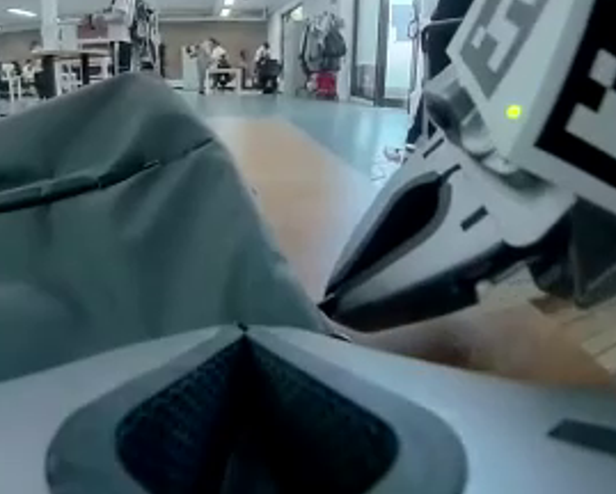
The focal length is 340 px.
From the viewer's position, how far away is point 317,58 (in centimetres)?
516.3

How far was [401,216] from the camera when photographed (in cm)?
20.9

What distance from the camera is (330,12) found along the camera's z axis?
484.2cm

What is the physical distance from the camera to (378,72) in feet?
14.852

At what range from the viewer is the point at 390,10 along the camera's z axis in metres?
4.041

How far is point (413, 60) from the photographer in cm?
390.1

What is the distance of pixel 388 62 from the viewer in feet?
14.426

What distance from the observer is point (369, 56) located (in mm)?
4749

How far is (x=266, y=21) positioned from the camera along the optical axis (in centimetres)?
547.3
